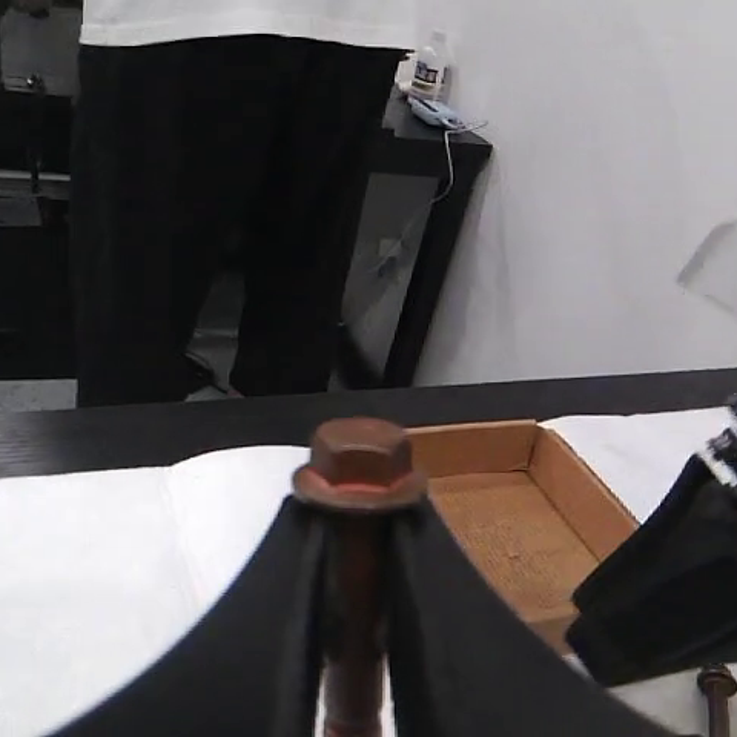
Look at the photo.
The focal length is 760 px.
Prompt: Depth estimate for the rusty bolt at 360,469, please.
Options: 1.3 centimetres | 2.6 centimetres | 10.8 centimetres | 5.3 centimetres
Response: 10.8 centimetres

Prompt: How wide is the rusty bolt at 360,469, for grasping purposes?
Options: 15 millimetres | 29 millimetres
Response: 15 millimetres

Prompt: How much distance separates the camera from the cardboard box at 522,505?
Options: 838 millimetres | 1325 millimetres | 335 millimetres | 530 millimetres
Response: 530 millimetres

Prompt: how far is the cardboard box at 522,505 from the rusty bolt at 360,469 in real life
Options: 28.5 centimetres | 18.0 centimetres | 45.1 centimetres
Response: 45.1 centimetres

